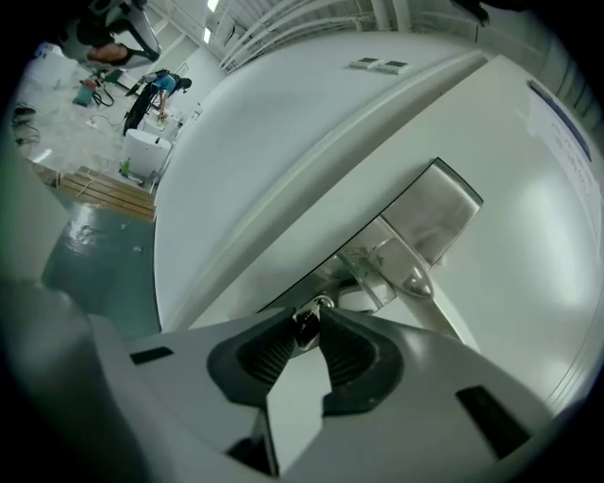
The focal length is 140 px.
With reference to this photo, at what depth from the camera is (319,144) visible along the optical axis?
268mm

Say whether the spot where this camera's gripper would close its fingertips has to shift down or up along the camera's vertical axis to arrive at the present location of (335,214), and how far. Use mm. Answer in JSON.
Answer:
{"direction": "up", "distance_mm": 78}

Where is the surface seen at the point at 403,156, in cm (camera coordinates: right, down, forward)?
(11.2, -9.2, 12.7)

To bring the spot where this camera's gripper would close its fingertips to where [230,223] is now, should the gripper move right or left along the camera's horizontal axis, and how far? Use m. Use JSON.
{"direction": "left", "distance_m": 0.175}

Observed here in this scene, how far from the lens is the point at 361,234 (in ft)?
0.42

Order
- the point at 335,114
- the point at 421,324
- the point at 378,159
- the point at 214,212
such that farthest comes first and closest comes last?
the point at 214,212, the point at 335,114, the point at 378,159, the point at 421,324

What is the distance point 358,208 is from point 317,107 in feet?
1.22

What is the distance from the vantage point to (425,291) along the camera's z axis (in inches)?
4.07

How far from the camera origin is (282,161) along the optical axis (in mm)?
307

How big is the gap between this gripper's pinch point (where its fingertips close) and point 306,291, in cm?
3.6

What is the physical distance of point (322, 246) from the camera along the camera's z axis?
149 millimetres

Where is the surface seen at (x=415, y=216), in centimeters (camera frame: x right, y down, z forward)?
(10.3, -2.0, 11.0)

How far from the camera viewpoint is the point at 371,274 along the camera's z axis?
119 millimetres

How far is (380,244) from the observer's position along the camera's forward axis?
120mm

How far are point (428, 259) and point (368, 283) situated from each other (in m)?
0.06

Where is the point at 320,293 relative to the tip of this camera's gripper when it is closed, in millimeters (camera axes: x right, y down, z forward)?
(24, 1, 28)

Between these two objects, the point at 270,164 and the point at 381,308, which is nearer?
the point at 381,308

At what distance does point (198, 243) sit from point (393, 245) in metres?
0.51

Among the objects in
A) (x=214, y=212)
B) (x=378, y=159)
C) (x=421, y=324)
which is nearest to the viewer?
(x=421, y=324)

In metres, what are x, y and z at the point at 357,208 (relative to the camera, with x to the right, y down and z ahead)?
(0.056, -0.031, 0.140)

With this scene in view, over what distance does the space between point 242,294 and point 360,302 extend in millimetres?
151

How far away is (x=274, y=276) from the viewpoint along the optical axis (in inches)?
6.51

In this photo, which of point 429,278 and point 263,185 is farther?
point 263,185

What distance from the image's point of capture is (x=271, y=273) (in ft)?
0.55

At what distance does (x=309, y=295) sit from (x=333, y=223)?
0.08 m

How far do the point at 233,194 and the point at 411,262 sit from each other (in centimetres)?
41.0

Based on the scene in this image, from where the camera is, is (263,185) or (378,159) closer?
(378,159)
